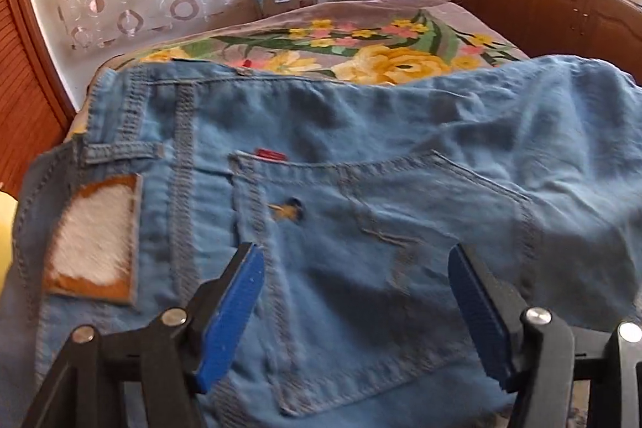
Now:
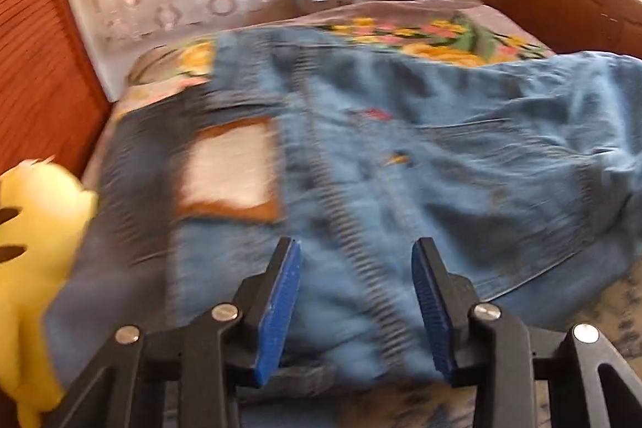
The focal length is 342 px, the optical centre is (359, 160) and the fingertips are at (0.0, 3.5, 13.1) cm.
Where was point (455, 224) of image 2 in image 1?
[345, 296]
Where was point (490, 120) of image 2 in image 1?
[412, 152]
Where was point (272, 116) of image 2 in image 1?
[139, 173]
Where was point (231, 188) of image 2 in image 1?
[90, 261]
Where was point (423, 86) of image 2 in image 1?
[332, 115]
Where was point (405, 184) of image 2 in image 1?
[288, 245]
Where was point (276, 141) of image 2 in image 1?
[139, 205]
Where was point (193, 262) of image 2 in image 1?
[54, 340]
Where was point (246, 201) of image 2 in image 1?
[102, 277]
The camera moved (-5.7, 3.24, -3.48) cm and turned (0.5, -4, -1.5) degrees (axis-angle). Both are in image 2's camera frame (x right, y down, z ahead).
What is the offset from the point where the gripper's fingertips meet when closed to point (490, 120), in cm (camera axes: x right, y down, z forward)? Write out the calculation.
Match in image 1: (412, 152)
Lens distortion: too large to triangulate
Estimated depth ≈ 27.4 cm
Right of the camera ≈ 11.2 cm
Down from the camera ≈ -3.4 cm
Offset = (right, down, depth) − fingertips = (11.2, -3.4, 27.4) − (0.0, 3.5, 13.1) = (11.2, -6.9, 14.3) cm
Between the fingers? no
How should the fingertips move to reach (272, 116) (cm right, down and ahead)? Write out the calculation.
Match in image 1: (139, 173)
Lens distortion: too large to triangulate
Estimated depth ≈ 20.8 cm
Right of the camera ≈ -5.4 cm
Down from the camera ≈ -2.8 cm
Offset = (right, down, depth) − fingertips = (-5.4, -2.8, 20.8) − (0.0, 3.5, 13.1) = (-5.4, -6.3, 7.7) cm
Between the fingers? no
